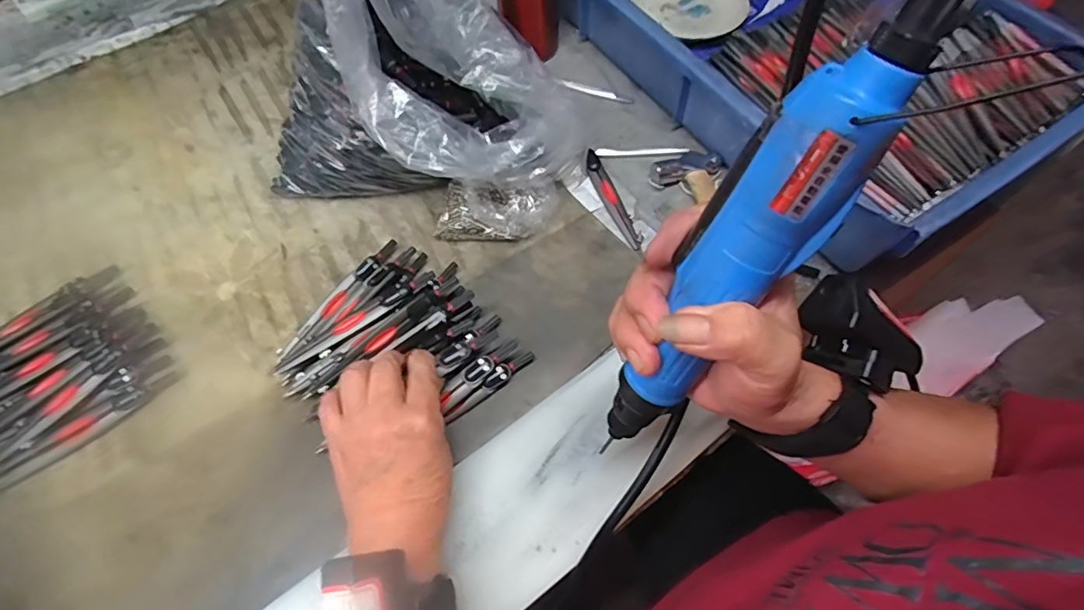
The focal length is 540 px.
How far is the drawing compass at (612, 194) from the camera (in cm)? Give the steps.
Opposite edges: (587, 150), (636, 251)
Actual size ~ 9.7 cm
Size in the image = sqrt((636 - 587)**2 + (251 - 150)**2) = 112 px
Depth = focal length * actual size / size in the image = 540 * 9.7 / 112 = 46.8 cm
